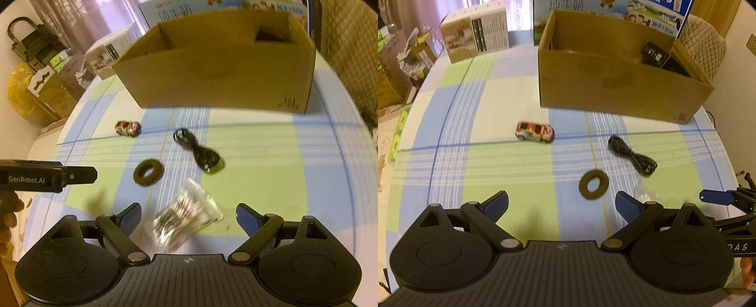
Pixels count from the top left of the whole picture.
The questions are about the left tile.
The spot at (122, 294) is how far from the open cardboard box seen at (219, 71)? Answer in millimeters. Answer in a sentence.
The straight-line distance between the open cardboard box seen at (219, 71) and the spot at (122, 294) is 262 mm.
does the camera sit more than 500 mm from the open cardboard box seen at (219, 71)
No
If I drew a straight line from the spot at (273, 37) to the spot at (98, 161), how long would it be? Answer in millimeters. Answer in a sentence.
Going straight from the spot at (273, 37) to the spot at (98, 161) covers 468 mm.
